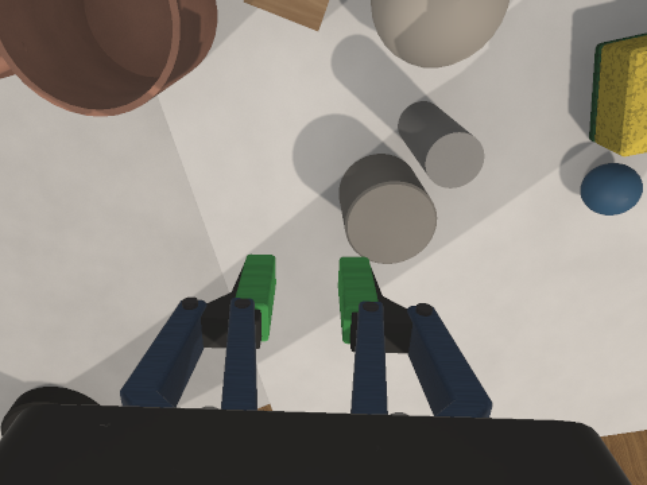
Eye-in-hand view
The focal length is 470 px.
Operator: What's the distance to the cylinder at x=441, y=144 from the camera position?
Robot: Roughly 23.3 cm.
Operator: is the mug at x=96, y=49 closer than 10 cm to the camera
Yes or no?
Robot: No.
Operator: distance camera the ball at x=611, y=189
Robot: Roughly 29.8 cm.
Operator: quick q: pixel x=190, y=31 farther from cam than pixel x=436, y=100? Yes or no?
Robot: No.
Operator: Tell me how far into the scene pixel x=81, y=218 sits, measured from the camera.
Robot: Roughly 32.3 cm.
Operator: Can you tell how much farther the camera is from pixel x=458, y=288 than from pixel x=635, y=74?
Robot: Roughly 10.3 cm.
